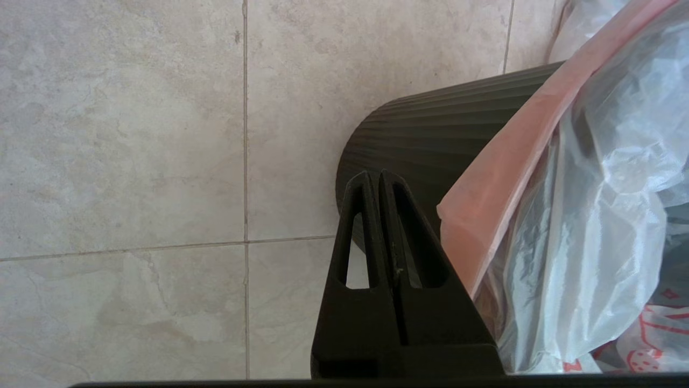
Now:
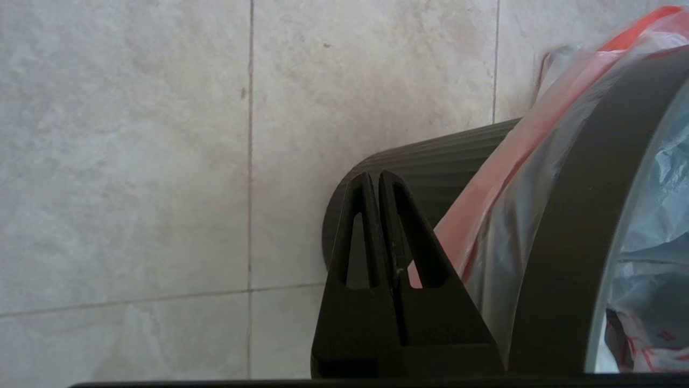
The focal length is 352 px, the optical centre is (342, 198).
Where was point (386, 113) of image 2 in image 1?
[390, 63]
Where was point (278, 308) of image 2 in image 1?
[274, 260]
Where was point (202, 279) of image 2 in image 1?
[199, 230]
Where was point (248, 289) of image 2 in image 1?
[245, 240]
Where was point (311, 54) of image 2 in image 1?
out of view
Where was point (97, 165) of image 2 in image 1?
[85, 111]
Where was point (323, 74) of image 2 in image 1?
[323, 18]
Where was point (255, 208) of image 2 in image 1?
[251, 160]
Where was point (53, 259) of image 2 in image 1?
[48, 207]
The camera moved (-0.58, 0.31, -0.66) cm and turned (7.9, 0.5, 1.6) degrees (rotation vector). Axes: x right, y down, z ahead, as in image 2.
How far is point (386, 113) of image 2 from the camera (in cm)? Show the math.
Same point in image 1: (390, 63)
Lens distortion: small
Corrected for the turn = (390, 63) rotated by (-7.9, -0.5, -1.6) degrees = (382, 115)
Shift in x = 382 − 386 = -4 px, too small to triangulate
Estimated depth ≈ 40.1 cm
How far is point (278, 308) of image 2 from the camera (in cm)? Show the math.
Same point in image 1: (274, 260)
Lens distortion: small
Corrected for the turn = (274, 260) rotated by (-7.9, -0.5, -1.6) degrees = (271, 314)
Shift in x = 271 − 278 = -7 px, too small to triangulate
Estimated depth ≈ 36.9 cm
